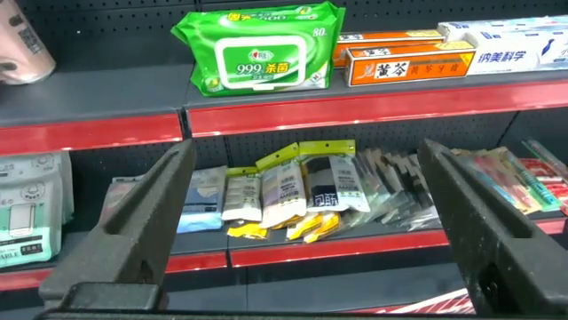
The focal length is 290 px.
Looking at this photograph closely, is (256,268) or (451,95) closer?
(451,95)

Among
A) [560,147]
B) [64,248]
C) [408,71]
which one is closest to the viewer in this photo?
[408,71]

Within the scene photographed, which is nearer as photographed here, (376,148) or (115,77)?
(115,77)

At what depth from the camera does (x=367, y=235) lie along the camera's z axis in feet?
2.235

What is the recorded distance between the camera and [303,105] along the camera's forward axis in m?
0.410

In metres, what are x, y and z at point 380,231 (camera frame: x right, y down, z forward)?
(0.236, 0.167, 0.689)

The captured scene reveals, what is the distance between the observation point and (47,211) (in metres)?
0.718

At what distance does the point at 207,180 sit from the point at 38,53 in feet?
1.441

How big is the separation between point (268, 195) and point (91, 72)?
17.97 inches

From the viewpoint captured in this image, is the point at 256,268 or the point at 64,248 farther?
the point at 256,268

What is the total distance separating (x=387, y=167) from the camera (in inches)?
32.04

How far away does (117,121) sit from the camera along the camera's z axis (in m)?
0.409

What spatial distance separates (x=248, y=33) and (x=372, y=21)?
1.228 feet

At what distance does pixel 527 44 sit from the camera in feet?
1.375

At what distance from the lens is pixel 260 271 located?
1.041 m

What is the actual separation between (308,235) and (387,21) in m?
0.502

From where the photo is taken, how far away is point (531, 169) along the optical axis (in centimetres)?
86.2

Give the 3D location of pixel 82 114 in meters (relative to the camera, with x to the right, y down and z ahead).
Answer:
(-0.277, -0.066, 0.408)

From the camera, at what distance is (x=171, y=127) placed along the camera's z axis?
41.5 cm

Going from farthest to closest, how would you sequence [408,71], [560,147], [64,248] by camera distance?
1. [560,147]
2. [64,248]
3. [408,71]

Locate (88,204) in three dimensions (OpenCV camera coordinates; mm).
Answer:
(-533, 121, 806)

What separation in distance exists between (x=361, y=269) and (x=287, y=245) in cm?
47.7

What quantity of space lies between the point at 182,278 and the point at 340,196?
687mm
